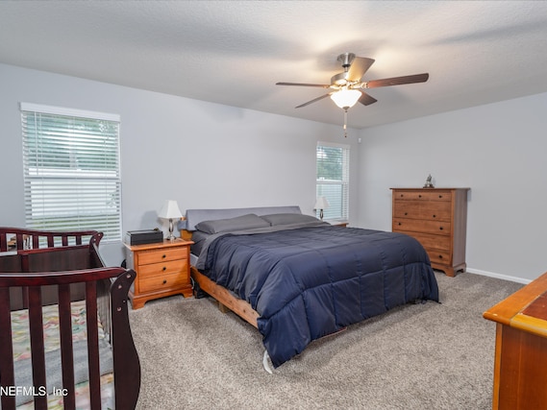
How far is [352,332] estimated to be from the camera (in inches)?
95.9

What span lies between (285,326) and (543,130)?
3.92 metres

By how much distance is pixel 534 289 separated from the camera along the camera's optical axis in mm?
1138

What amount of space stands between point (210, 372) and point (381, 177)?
4.44m

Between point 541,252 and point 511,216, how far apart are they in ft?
1.67

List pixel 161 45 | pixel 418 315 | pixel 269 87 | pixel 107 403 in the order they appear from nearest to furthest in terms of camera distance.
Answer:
pixel 107 403 → pixel 161 45 → pixel 418 315 → pixel 269 87

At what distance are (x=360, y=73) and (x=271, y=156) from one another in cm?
235

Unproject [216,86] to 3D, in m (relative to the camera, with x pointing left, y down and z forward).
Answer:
(0.64, -1.33, 3.24)

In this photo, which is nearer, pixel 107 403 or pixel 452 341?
pixel 107 403

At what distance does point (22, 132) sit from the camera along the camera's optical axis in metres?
2.73

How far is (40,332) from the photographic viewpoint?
2.92 feet

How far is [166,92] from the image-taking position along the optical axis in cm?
346

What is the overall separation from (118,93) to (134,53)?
95 centimetres

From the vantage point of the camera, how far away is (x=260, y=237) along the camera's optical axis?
3.11 m

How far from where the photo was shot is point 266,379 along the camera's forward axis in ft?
6.09

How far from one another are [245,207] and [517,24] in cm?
330

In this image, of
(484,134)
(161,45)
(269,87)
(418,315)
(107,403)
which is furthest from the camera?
(484,134)

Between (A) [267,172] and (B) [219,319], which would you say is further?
(A) [267,172]

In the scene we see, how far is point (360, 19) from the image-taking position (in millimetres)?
1944

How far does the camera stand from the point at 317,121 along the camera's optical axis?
495 cm

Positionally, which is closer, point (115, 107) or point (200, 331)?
point (200, 331)

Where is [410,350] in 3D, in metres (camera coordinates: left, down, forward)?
(-1.02, 1.09, 2.18)

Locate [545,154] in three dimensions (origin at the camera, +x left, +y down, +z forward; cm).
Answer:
(-325, -61, 352)
